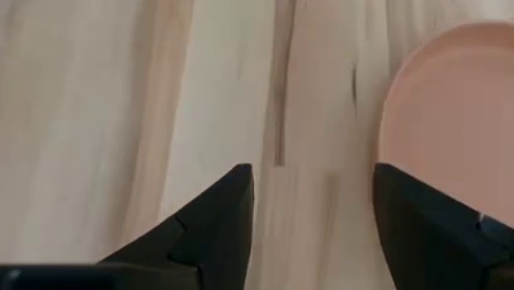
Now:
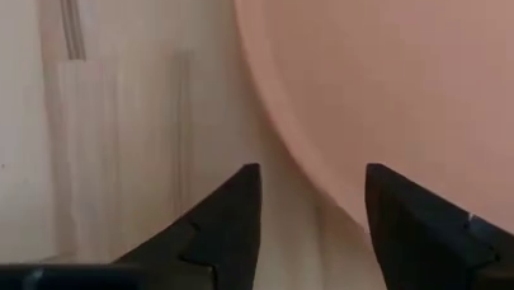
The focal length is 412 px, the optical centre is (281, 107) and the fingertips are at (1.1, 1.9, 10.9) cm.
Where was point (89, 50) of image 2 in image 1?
[286, 162]
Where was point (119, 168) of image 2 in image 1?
[292, 234]
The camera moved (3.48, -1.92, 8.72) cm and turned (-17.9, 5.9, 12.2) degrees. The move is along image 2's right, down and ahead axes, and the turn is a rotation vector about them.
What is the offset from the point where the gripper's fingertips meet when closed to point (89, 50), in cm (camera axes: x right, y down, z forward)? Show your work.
Same point in image 1: (286, 162)
Lens distortion: small
Corrected for the turn = (286, 162) rotated by (17.9, -5.9, -12.2) degrees = (241, 35)
Parallax in x = 241 - 89 = 152 px
Pixels from centre = 241 - 281 = -40 px
Depth = (focal length · move right - pixels from centre · move ahead) / parallax = (412 · 3.48 - (-40) · 8.72) / 152 = (1433.76 - (-348.8)) / 152 = 1782.56 / 152 = 11.7 cm
Right of the camera = (x - centre x) · depth / focal length = (89 - 281) · 11.7 / 412 = -5.5 cm
Down from the camera = (y - centre y) · depth / focal length = (50 - 107) · 11.7 / 412 = -1.6 cm
Offset = (right, down, depth) - fingertips = (-5.5, -1.6, 11.7) - (1.1, 1.9, 10.9) = (-6.6, -3.5, 0.8) cm
Between the fingers? no
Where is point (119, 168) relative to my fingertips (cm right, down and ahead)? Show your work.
Same point in image 1: (292, 234)
Lens distortion: small
Corrected for the turn = (292, 234) rotated by (17.9, -5.9, -12.2) degrees = (262, 102)
Parallax in x = 262 - 119 = 143 px
Pixels from centre = 262 - 281 = -19 px
Depth = (focal length · move right - pixels from centre · move ahead) / parallax = (412 · 3.48 - (-19) · 8.72) / 143 = (1433.76 - (-165.68)) / 143 = 1599.44 / 143 = 11.2 cm
Right of the camera = (x - centre x) · depth / focal length = (119 - 281) · 11.2 / 412 = -4.4 cm
Down from the camera = (y - centre y) · depth / focal length = (168 - 107) · 11.2 / 412 = 1.7 cm
Offset = (right, down, depth) - fingertips = (-4.4, 1.7, 11.2) - (1.1, 1.9, 10.9) = (-5.5, -0.2, 0.3) cm
Between the fingers? no
